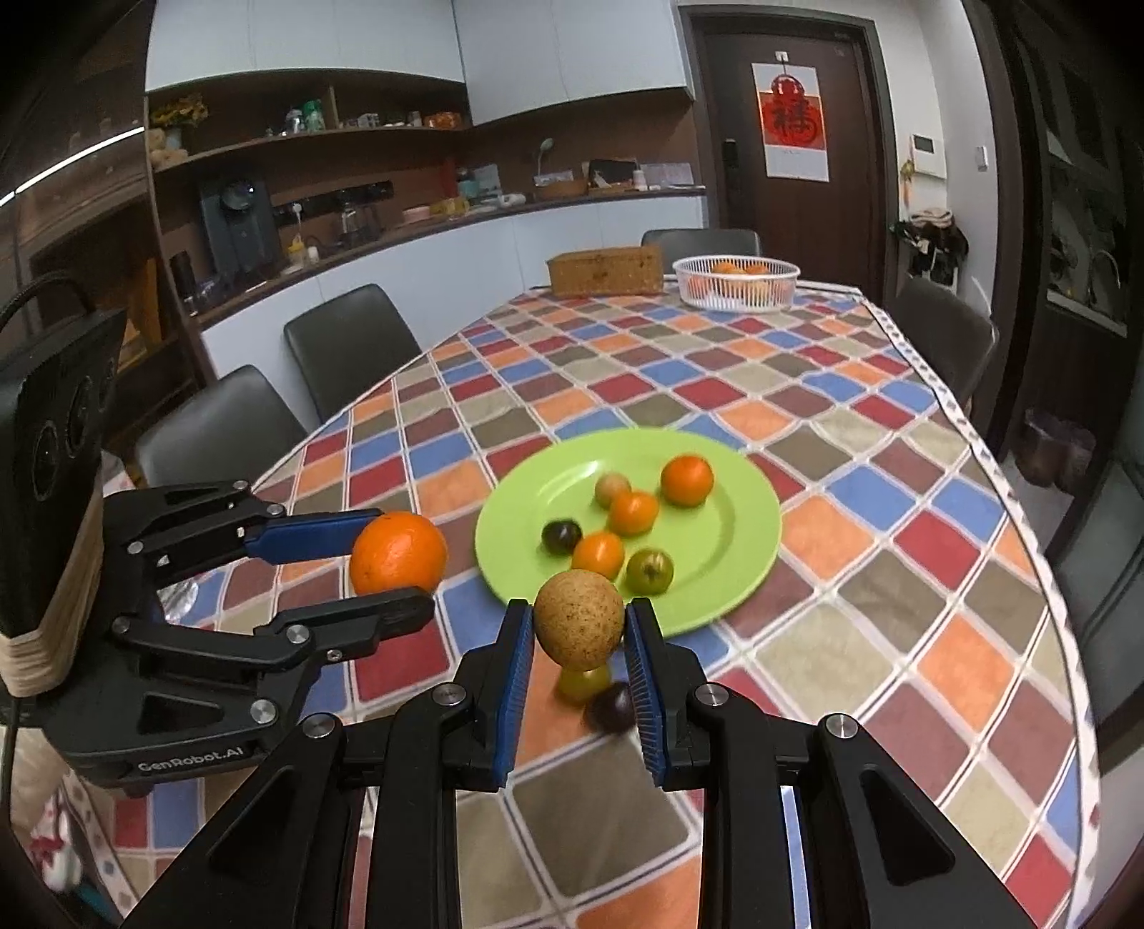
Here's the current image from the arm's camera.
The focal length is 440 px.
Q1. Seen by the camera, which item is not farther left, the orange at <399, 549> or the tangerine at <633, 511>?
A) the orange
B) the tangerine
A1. B)

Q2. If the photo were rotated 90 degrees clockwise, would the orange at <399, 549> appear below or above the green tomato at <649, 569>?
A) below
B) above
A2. B)

